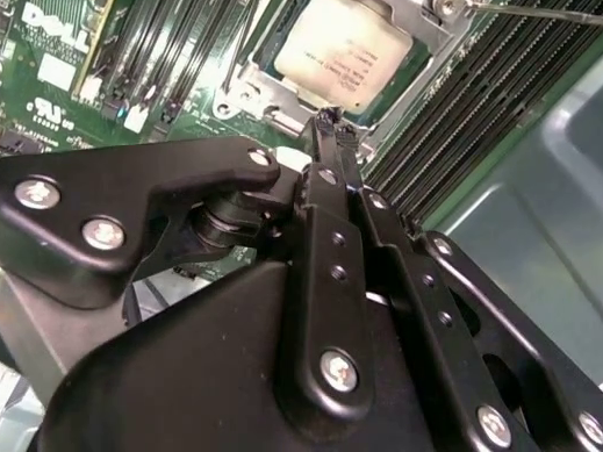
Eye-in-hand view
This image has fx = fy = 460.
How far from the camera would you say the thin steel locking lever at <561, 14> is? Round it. 13 centimeters from the camera.
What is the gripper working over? It is over a green circuit board inside a metal computer case.
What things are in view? A black robot gripper, a green motherboard, a processor in its socket, black memory slots and grey metal casing are in view.
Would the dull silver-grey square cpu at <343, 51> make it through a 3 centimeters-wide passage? No
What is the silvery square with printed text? A computer processor (CPU)
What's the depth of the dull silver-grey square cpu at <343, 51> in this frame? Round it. The camera is 17 centimeters from the dull silver-grey square cpu at <343, 51>.
